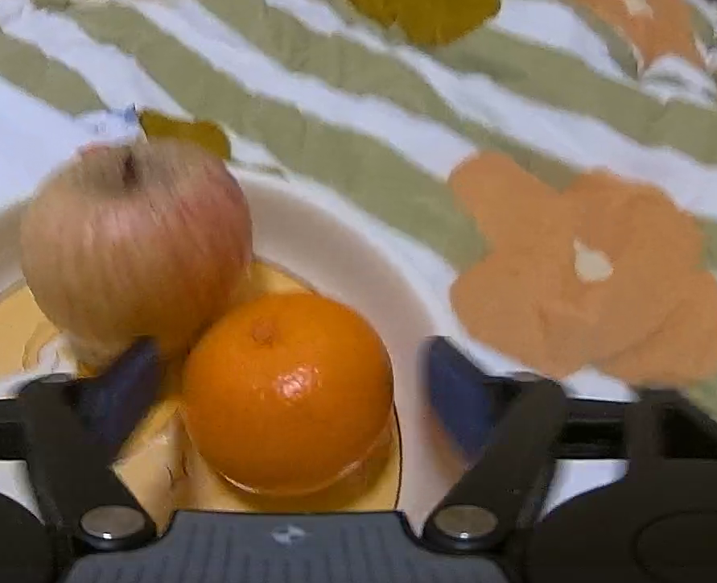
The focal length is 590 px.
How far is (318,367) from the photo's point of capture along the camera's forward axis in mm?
128

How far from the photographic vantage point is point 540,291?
0.457m

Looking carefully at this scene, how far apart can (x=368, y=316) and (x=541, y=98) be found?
18.53 inches

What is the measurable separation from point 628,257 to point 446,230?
0.535 ft

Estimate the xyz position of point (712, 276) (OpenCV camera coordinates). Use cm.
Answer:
(31.1, -0.2, 46.1)

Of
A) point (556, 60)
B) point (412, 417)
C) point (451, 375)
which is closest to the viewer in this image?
point (451, 375)

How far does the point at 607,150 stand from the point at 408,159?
204mm

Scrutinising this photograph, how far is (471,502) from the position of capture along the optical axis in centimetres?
6.7

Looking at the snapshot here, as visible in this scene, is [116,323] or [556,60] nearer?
[116,323]

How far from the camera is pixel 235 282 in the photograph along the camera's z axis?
0.579 feet

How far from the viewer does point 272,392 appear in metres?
0.126

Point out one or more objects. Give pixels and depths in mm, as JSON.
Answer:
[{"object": "apple", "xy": [137, 242], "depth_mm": 153}, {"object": "orange", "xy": [287, 391], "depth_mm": 126}]

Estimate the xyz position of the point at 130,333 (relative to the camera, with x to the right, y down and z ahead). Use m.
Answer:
(-0.064, 0.013, 0.162)

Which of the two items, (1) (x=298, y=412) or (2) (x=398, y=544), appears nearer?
(2) (x=398, y=544)

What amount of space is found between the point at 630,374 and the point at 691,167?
0.790 feet

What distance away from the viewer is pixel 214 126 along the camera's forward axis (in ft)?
1.893

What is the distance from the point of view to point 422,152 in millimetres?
535

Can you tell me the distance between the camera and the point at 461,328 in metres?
0.431
